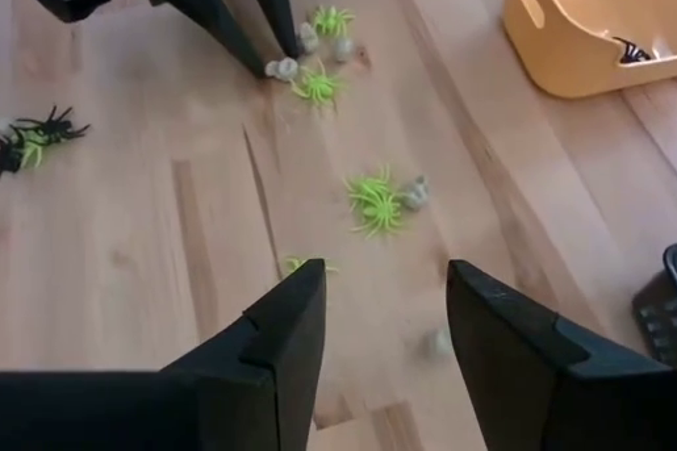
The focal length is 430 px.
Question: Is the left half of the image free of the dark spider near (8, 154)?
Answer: No.

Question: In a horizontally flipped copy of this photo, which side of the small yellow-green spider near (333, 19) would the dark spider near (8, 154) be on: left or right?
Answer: Right.

